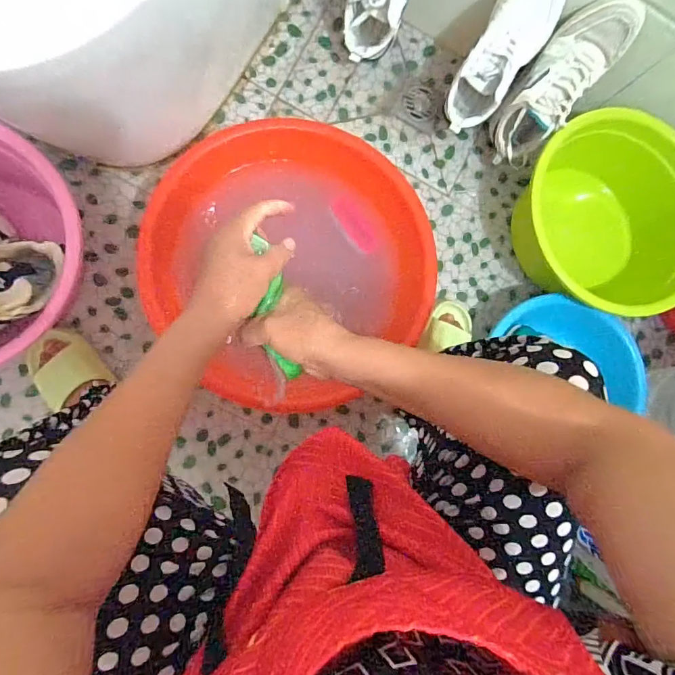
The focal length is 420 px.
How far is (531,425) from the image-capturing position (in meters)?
0.323

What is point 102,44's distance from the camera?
1.573ft

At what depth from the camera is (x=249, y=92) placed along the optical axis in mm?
838

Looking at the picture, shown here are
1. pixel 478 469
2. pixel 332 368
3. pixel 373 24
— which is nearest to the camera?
pixel 332 368

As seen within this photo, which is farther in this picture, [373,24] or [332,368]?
[373,24]

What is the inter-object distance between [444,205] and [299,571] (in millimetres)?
753

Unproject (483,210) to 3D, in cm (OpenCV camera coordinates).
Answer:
(32.1, -28.2, 92.6)

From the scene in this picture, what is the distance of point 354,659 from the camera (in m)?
0.163

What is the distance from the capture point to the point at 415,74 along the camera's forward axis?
0.928 metres

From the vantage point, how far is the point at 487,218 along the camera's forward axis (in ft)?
3.021

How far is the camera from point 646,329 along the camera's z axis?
987mm

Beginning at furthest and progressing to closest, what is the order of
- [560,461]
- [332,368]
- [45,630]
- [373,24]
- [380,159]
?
[373,24] > [380,159] > [332,368] > [560,461] > [45,630]

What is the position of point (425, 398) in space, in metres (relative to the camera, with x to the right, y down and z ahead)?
(0.074, 0.051, 0.353)

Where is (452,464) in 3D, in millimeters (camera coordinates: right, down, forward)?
(117, 129, 430)

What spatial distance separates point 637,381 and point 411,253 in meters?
0.525

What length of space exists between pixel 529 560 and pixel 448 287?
574 millimetres

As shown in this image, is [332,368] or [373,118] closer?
[332,368]

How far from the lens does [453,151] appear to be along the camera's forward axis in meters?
0.908

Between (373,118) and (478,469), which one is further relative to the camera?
(373,118)

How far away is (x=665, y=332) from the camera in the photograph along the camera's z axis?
96.6 centimetres

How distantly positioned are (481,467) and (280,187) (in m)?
0.582

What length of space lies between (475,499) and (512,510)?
0.034 m

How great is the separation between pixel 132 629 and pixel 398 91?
0.991m
